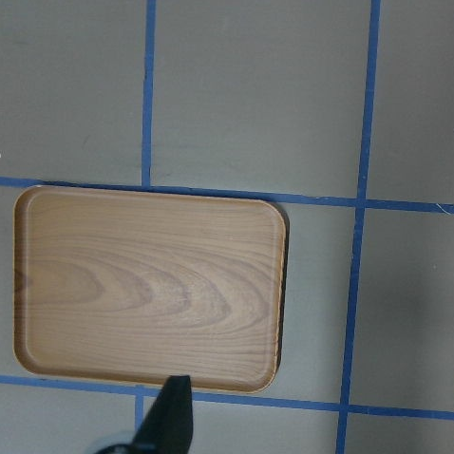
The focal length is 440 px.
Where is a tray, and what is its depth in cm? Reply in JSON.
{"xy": [141, 287], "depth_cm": 51.0}
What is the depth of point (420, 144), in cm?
48.3
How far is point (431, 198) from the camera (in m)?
0.488
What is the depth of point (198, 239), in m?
0.502
